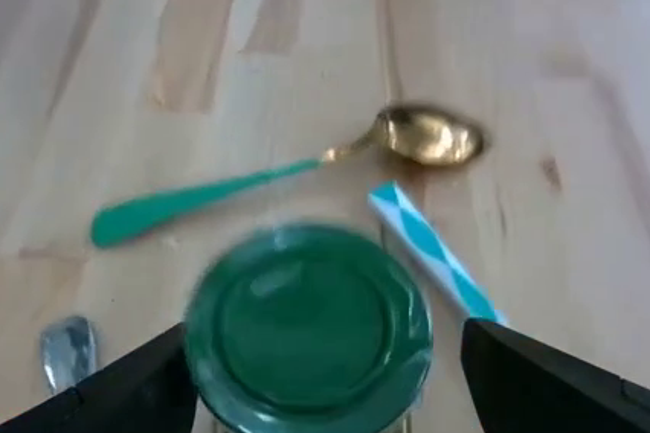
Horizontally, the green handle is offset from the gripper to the left.
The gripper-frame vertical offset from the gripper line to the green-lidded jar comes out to 12 millimetres up.
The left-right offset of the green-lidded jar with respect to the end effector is 9 millimetres to the left.
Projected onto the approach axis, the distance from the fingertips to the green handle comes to 122 millimetres.
